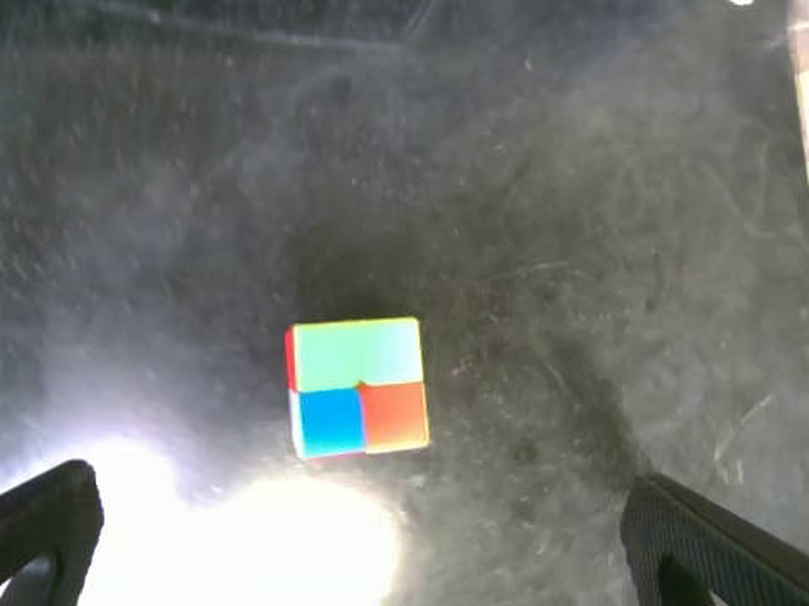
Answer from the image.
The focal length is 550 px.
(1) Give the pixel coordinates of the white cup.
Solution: I can't answer that: there isn't a white cup in the photo.
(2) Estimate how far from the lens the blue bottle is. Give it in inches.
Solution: This photo doesn't show any blue bottle.
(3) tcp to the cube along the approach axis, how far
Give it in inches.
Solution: About 3.9 inches along the axis.
